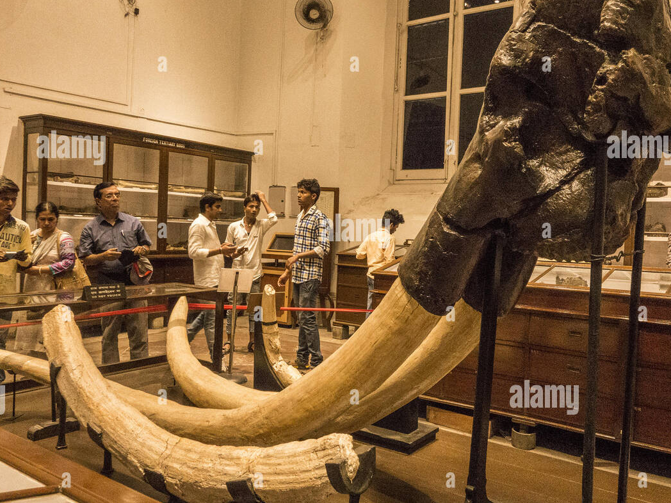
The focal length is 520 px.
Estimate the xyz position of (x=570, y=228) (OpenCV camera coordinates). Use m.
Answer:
(0.47, -0.05, 1.03)

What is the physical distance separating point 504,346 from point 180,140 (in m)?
6.47

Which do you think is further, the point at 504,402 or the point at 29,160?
the point at 29,160

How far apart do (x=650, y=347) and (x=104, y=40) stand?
829cm

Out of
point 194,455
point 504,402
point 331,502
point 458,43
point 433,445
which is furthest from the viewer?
point 458,43

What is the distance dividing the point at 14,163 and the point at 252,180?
410cm

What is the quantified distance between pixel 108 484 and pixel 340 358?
690 mm

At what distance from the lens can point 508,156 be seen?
1.01 m

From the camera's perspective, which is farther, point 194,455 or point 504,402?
point 504,402

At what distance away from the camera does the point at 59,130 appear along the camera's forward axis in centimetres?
676

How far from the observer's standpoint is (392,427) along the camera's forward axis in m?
2.62

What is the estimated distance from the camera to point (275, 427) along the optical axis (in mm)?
1477

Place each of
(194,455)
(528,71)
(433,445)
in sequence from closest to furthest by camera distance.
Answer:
(528,71) < (194,455) < (433,445)

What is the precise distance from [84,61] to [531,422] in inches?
304

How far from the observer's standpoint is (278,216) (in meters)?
9.60

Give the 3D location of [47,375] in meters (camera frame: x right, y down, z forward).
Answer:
(-1.43, 0.62, 2.64)

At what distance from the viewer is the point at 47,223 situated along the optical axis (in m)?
4.70

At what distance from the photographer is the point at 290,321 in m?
8.22

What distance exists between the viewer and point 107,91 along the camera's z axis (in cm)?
816

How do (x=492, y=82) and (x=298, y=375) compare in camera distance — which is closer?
(x=492, y=82)

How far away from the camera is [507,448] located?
2.54 metres

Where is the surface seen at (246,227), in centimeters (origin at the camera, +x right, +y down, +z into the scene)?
(-98, -26, 581)

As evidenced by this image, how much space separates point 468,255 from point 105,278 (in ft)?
14.5
